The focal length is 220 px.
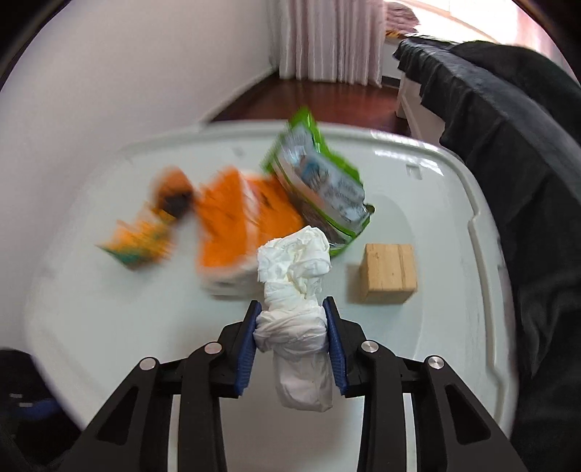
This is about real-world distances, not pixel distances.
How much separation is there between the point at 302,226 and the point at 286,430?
0.506ft

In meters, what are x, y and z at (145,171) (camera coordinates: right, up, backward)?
(-0.232, 0.127, -0.279)

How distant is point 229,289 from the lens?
6.28 inches

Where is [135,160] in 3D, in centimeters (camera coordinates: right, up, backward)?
(-28.5, 16.5, -30.4)

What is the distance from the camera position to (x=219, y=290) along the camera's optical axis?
0.529 ft

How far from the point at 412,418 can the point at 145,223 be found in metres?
0.283

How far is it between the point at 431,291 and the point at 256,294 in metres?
0.146

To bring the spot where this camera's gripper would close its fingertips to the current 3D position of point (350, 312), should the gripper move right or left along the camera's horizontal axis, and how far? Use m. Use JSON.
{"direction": "right", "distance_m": 0.042}

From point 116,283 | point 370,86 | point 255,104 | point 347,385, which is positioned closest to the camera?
point 347,385

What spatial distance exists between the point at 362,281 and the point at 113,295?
241 millimetres

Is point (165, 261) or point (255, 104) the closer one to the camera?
point (165, 261)

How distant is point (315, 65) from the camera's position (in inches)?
50.12

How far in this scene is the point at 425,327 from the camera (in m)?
0.146

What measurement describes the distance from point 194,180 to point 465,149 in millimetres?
425

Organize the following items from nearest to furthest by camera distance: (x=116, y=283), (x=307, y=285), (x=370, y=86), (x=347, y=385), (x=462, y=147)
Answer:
(x=347, y=385) → (x=307, y=285) → (x=116, y=283) → (x=462, y=147) → (x=370, y=86)

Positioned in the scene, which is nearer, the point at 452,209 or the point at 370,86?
the point at 452,209

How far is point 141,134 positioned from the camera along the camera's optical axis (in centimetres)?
60.1

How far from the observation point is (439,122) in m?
0.432

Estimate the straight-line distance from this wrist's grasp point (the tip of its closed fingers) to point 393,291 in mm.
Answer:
66

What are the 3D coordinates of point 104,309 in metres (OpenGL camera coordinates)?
(-0.198, -0.061, -0.167)

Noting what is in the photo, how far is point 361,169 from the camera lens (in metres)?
0.238

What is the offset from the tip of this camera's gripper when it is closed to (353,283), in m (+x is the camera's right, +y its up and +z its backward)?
(0.047, 0.012, -0.042)

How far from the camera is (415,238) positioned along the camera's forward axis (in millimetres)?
187

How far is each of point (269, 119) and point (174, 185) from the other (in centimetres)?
110.2

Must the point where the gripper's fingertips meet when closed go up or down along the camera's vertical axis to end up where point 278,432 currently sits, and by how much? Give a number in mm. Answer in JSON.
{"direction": "down", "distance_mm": 87}

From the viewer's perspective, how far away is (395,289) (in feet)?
0.435

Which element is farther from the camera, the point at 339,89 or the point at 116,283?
the point at 339,89
